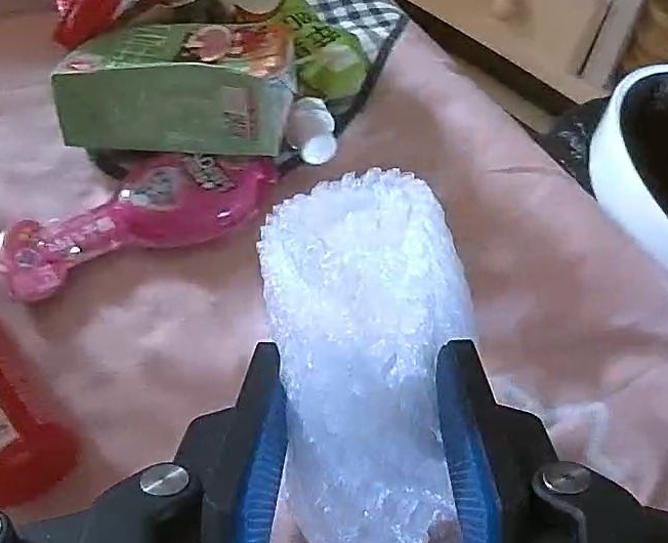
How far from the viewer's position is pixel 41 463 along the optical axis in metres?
0.147

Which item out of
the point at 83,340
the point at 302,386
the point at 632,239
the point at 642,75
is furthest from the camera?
the point at 642,75

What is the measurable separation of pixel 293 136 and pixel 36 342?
0.125 meters

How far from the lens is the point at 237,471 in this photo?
8.7 cm

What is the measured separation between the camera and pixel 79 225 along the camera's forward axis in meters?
0.211

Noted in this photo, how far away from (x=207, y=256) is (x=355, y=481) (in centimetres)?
12.2

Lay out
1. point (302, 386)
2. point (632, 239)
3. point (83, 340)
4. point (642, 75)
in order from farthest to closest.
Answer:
point (642, 75) → point (632, 239) → point (83, 340) → point (302, 386)

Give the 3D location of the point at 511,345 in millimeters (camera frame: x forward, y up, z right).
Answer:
(215, -27, 62)

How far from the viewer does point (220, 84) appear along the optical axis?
8.31 inches

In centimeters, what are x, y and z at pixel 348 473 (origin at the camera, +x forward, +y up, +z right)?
(11.5, -3.8, 0.3)

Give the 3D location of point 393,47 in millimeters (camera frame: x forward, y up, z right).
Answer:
(309, 114, 30)

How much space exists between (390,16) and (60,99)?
196 mm

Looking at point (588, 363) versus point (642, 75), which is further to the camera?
point (642, 75)

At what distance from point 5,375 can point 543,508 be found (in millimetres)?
140

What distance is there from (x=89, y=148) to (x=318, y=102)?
9.4cm

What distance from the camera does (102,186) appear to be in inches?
9.03

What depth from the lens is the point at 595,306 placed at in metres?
0.227

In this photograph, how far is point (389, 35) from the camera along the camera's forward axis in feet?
1.035

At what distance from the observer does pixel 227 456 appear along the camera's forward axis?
0.090 meters

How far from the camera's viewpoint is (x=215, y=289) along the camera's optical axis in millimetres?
211

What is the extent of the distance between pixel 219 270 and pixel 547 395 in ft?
0.393

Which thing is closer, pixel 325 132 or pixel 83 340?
pixel 83 340

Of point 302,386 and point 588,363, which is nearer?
point 302,386
